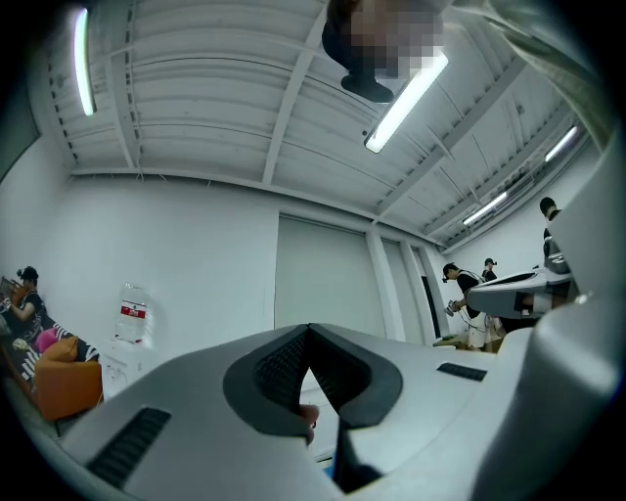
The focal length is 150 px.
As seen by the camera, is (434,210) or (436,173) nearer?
(436,173)

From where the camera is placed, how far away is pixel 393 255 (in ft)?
8.827

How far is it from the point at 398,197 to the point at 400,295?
163.0 cm

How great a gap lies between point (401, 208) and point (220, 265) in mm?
2937

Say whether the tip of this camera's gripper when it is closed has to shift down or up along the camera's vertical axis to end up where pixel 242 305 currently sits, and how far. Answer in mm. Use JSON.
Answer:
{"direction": "down", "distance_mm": 413}

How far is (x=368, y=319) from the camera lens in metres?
1.752

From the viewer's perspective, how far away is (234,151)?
137.0 centimetres

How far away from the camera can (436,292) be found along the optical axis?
264.8 cm

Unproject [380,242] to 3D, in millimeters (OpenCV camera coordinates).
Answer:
(1204, -151, 2389)

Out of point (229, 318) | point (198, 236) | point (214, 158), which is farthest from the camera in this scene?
point (214, 158)

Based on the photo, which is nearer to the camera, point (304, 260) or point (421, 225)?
point (304, 260)

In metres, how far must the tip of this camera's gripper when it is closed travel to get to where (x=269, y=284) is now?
1.317

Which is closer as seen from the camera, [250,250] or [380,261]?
[250,250]

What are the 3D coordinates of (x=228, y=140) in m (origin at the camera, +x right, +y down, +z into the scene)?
(-0.881, -1.190, 1.250)

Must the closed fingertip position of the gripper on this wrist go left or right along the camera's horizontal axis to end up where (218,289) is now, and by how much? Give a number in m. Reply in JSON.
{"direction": "left", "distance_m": 0.791}

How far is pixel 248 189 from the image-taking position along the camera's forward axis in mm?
1747

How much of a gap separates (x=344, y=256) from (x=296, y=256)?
0.732 meters

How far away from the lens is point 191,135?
108.5 cm

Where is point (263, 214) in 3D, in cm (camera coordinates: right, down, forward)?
(-55.0, -42.5, 166.7)

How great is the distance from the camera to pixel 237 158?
145.0 cm

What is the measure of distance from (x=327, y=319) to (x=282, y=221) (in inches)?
51.80

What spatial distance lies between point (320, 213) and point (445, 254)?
4292mm

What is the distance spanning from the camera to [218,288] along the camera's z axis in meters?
1.129

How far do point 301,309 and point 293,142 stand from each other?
1.789 meters

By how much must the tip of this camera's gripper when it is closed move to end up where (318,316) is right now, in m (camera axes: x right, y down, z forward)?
(0.076, 0.650, 1.398)

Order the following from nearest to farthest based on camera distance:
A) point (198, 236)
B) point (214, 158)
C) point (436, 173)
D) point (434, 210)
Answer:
point (198, 236)
point (214, 158)
point (436, 173)
point (434, 210)

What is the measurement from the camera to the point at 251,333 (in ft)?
3.544
